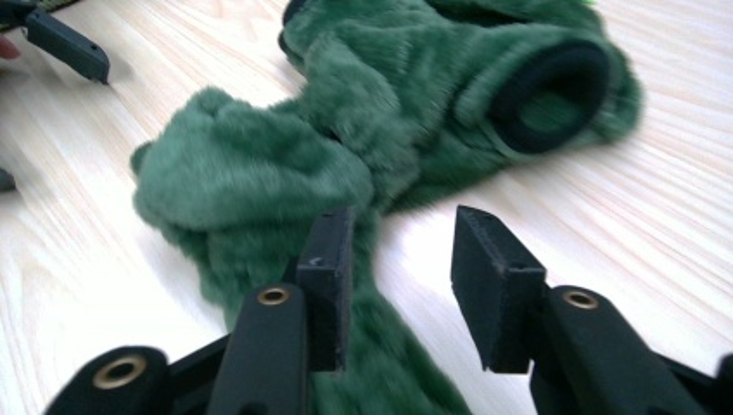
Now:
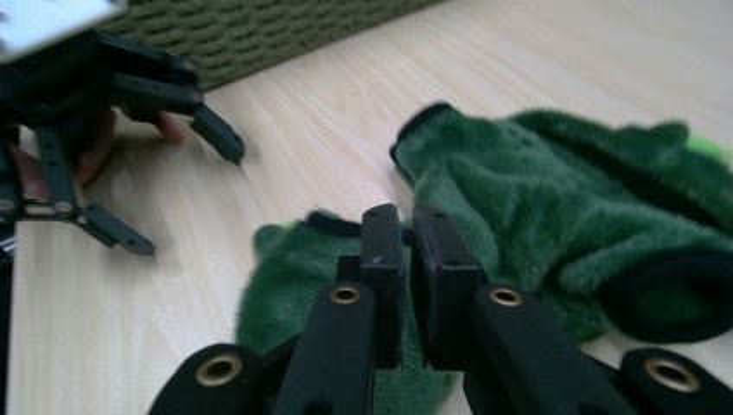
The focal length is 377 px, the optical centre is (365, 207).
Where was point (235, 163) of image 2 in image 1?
[102, 82]
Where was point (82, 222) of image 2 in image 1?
out of view
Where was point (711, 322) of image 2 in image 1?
[585, 113]
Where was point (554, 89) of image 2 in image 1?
out of view
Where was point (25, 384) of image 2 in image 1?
out of view
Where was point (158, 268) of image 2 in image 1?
[24, 203]
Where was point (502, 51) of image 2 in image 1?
out of view
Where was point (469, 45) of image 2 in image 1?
out of view
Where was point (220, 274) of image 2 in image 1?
[106, 194]
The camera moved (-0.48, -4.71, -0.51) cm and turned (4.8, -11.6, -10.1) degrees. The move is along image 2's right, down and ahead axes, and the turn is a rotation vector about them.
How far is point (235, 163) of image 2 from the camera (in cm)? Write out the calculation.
Match in image 1: (102, 82)
Lens distortion: small
Without the rotation = (102, 82) rotated by (-4.8, 11.6, 10.1) degrees = (226, 95)
Parallax in y = 95 - 163 = -68 px
Pixels from centre = 95 - 207 = -112 px
Depth = (focal length × move down - pixels from centre × move ahead) / parallax = (377 × (-4.71) - (-112) × (-0.51)) / (-68) = (-1775.67 - 57.12) / (-68) = -1832.79 / (-68) = 27.0 cm
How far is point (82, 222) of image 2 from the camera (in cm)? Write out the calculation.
Match in image 1: out of view, so can't triangulate
Estimated depth ≈ 20.2 cm
